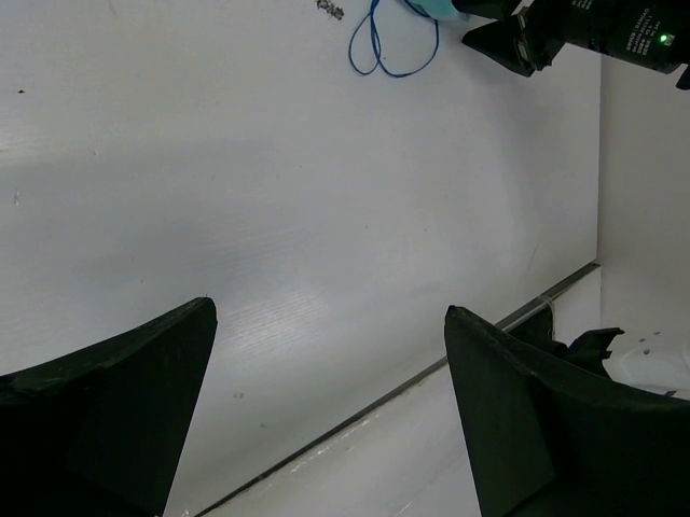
measured depth of the spot at column 242, row 424	35.9 cm.
the spot at column 679, row 175 depth (from camera)	65.3 cm.
the spot at column 432, row 247 camera depth	48.2 cm.
the spot at column 610, row 401 z-depth	6.4 cm.
closer one (the spot at column 628, row 293, the spot at column 403, row 451)	The spot at column 403, row 451.
viewer distance to the spot at column 433, row 279	49.1 cm.
true distance the spot at column 403, row 451 to the spot at column 433, row 279	20.5 cm.
